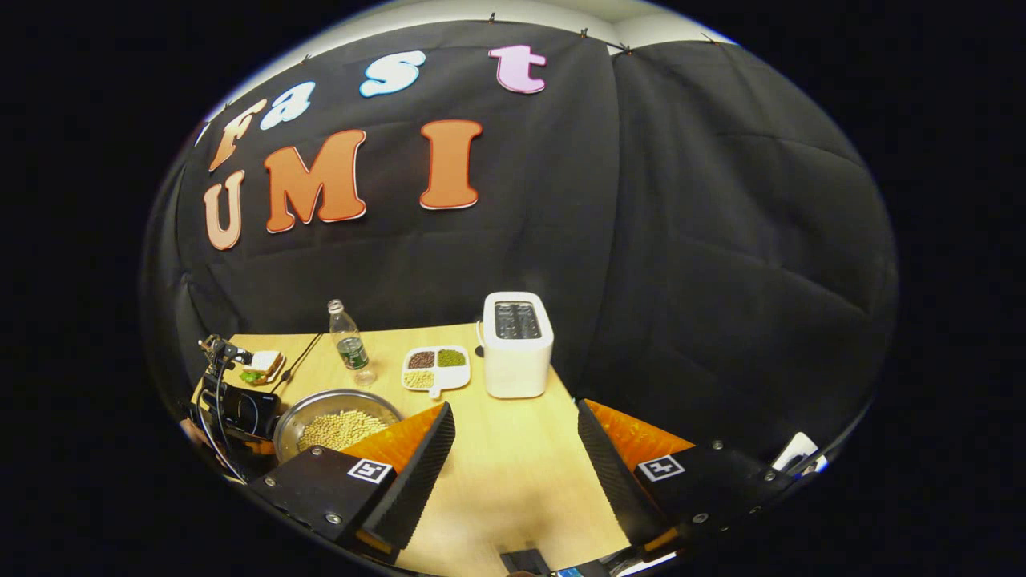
On the image's horizontal axis, does the pot at (337, 425) fall left or right of the toaster? Answer: left
Destination is the dish at (438, 369). Moving the pot at (337, 425) there: closer to the camera or farther from the camera? Answer: farther
If the fingers spread to 6.5cm, is the toaster too wide for them? Answer yes or no. Answer: yes
Going from the toaster at (517, 345) to the dish at (438, 369), what are the camera-frame left/right, up/down and forward/back distances? Give it in cm. Answer: 17.8 to the left, 9.7 down, 13.1 forward
